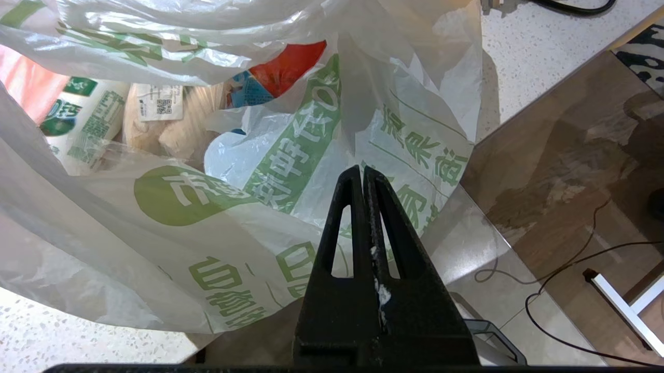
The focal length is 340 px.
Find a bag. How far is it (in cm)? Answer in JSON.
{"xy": [151, 245], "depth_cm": 16.5}
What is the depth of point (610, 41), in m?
0.338
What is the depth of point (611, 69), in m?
1.256
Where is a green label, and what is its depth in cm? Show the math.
Pixel: (180, 196)
Endpoints: (185, 168), (202, 219)
Span in the image = √((202 − 185)² + (219 − 168)²) = 54 px
Physical span ≈ 2.6 cm
Depth = focal length × physical span ÷ span in the image = 340 × 2.6 ÷ 54 = 16.4 cm
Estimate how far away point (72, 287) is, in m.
0.183
